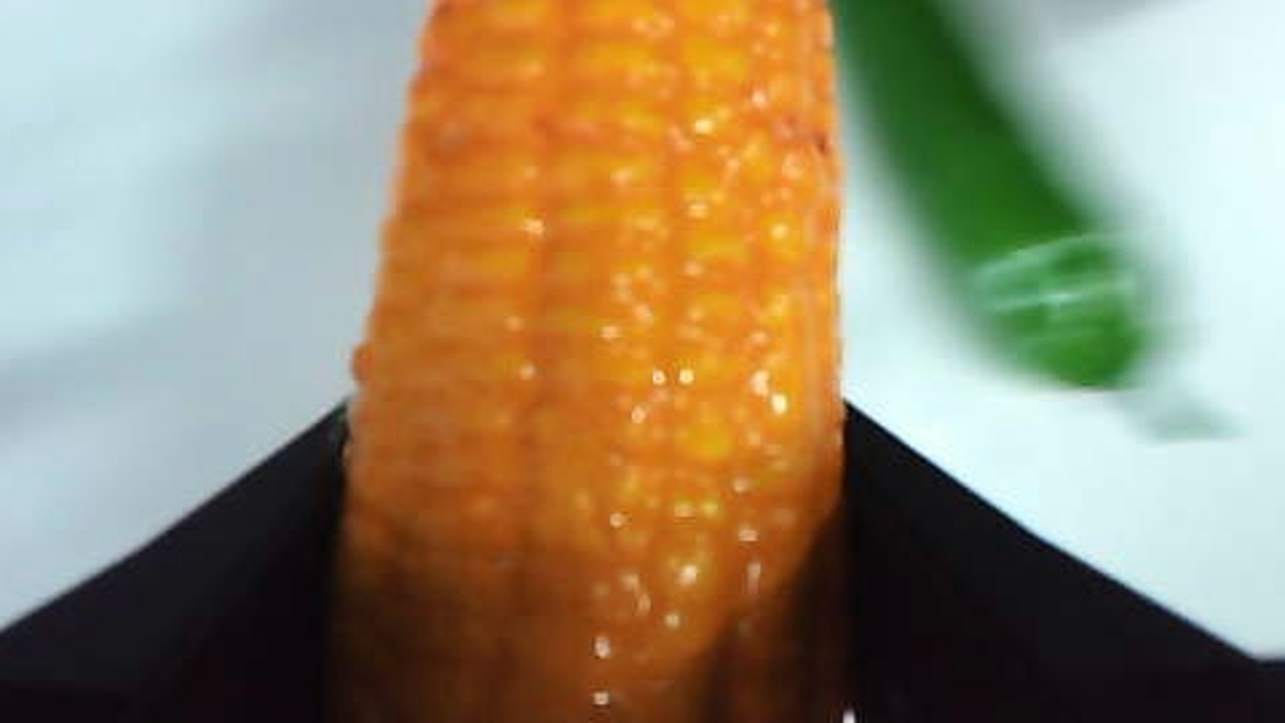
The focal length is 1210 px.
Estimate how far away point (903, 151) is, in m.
0.221
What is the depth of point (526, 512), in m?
0.094
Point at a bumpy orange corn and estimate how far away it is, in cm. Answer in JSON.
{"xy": [587, 603], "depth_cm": 9.2}
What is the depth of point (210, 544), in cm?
9.6
